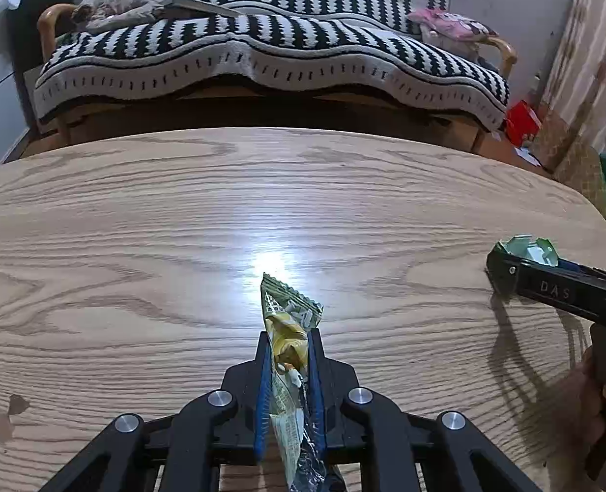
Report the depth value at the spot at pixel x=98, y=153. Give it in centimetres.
Maybe 25.6cm.
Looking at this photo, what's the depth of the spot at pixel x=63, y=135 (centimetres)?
Estimated at 75.4cm.
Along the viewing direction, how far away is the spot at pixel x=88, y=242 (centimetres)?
Roughly 18.5cm.
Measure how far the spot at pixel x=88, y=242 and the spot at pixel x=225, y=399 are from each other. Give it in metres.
It's about 0.186m.
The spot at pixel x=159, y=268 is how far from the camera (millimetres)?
Maybe 182mm.
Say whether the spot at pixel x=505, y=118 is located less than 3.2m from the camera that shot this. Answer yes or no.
Yes
